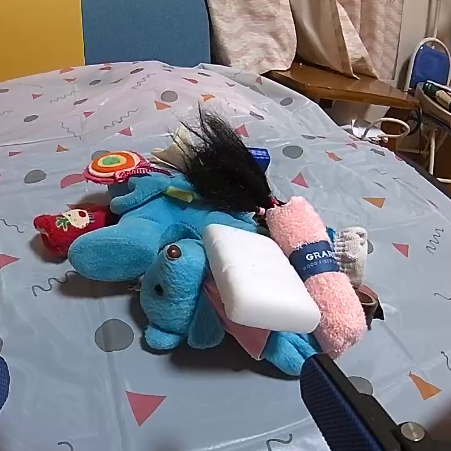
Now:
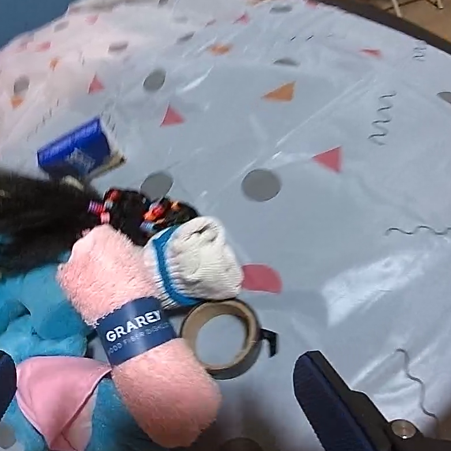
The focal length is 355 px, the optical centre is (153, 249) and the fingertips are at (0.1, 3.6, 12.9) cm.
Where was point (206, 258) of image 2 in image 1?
[360, 251]
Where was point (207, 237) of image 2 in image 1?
[361, 241]
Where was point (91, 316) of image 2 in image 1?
[297, 242]
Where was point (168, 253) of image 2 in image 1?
[337, 239]
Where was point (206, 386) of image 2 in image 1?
[361, 310]
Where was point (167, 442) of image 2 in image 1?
[334, 338]
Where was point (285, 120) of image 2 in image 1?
[376, 217]
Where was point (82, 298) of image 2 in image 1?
[292, 228]
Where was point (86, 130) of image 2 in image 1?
[259, 152]
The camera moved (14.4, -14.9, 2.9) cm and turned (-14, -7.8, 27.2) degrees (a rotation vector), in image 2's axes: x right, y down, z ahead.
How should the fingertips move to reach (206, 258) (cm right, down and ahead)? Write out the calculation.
Same point in image 1: (360, 251)
Lens distortion: too large to triangulate
Depth: about 19.1 cm
Right of the camera = (x - centre x) * depth / focal length = (206 - 153) * 19.1 / 355 = 2.9 cm
Down from the camera = (y - centre y) * depth / focal length = (258 - 249) * 19.1 / 355 = 0.5 cm
Offset = (right, down, depth) - fingertips = (2.9, 0.5, 19.1) - (0.1, 3.6, 12.9) = (2.8, -3.1, 6.2) cm
Between the fingers? no
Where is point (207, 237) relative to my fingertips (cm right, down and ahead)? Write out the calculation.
Same point in image 1: (361, 241)
Lens distortion: too large to triangulate
Depth: about 19.3 cm
Right of the camera = (x - centre x) * depth / focal length = (207 - 153) * 19.3 / 355 = 2.9 cm
Down from the camera = (y - centre y) * depth / focal length = (237 - 249) * 19.3 / 355 = -0.7 cm
Offset = (right, down, depth) - fingertips = (2.9, -0.7, 19.3) - (0.1, 3.6, 12.9) = (2.8, -4.3, 6.4) cm
Between the fingers? no
